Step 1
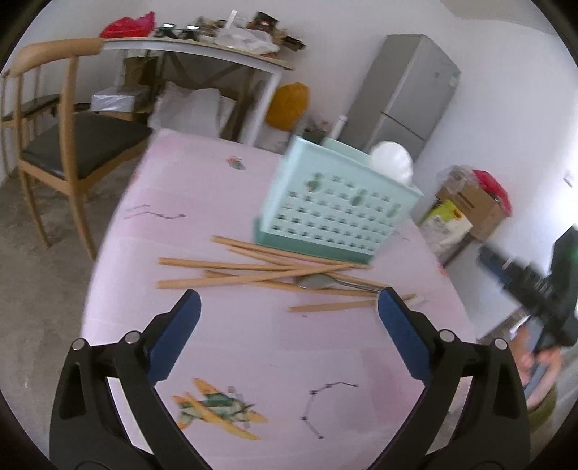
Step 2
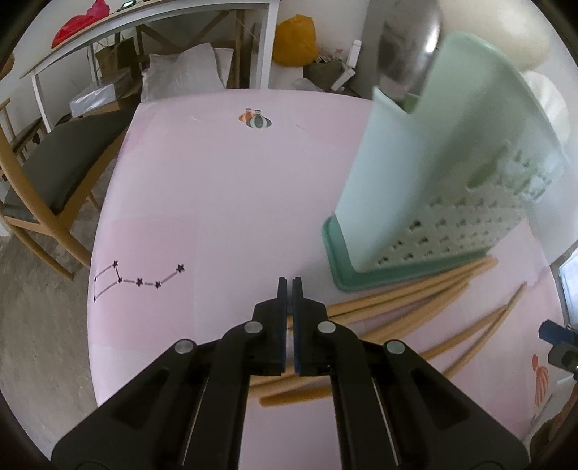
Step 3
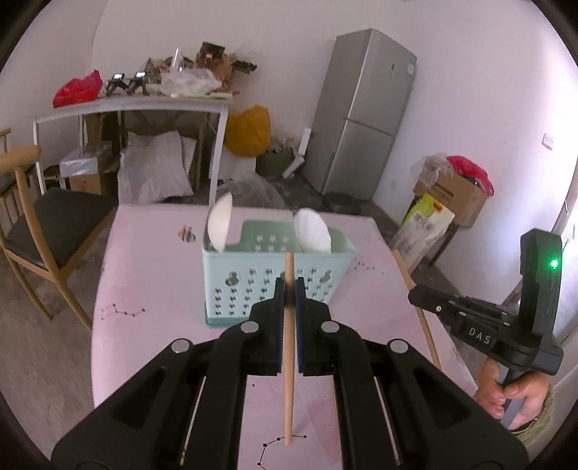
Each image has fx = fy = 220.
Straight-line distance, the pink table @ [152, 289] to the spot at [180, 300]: 2.1 inches.
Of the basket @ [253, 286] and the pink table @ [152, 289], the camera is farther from the pink table.
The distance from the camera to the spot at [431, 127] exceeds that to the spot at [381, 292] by 41.5 inches.
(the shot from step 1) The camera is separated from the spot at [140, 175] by 11.5 inches.
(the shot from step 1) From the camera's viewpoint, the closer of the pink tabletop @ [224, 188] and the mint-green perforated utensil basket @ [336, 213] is the mint-green perforated utensil basket.
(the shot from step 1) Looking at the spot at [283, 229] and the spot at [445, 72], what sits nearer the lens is the spot at [283, 229].
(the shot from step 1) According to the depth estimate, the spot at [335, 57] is 63.2 inches from the camera.
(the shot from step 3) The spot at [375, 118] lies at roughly 64.6 inches from the camera.
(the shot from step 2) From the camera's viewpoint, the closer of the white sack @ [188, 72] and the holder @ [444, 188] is the holder.
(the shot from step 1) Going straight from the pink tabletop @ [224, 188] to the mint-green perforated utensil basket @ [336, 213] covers 7.3 inches.
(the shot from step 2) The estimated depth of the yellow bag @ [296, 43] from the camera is 42.4 inches.
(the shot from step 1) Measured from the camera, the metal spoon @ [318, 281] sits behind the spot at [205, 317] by 3.2 inches.
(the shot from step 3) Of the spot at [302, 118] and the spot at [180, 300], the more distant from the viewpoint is the spot at [302, 118].
